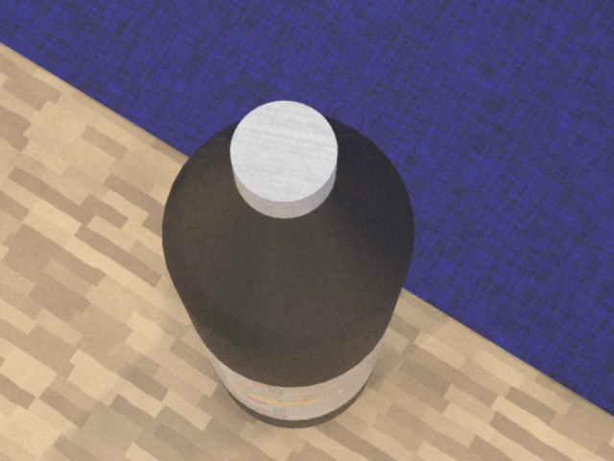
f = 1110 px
- how far away is the bottle at <290, 259> from the camera in this shot
- Its depth is about 34.1 centimeters.
- Report the depth difference of the spot at pixel <239, 440> with respect to the spot at pixel <238, 159>.
- The spot at pixel <239, 440> is 28.6 centimeters farther back.
- how much farther is the spot at pixel <306, 397> compared to the spot at pixel <247, 141>
- Roughly 16.7 centimeters.
- Quick one: depth of the spot at pixel <230, 381>?
- About 50.1 centimeters from the camera.
